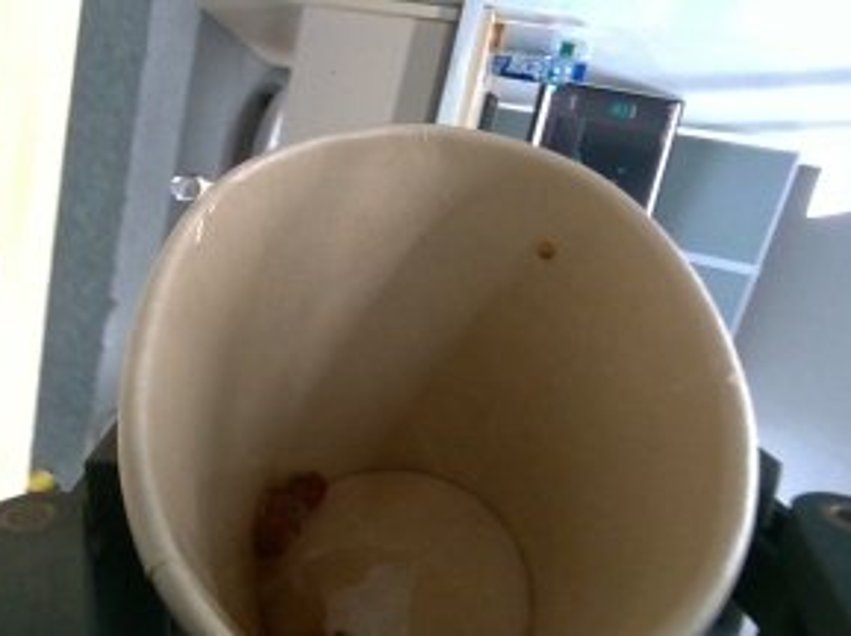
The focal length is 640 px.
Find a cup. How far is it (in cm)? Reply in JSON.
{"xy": [428, 313], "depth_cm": 13.0}
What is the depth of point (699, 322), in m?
0.081
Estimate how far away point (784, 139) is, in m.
1.729
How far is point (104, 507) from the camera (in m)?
0.076
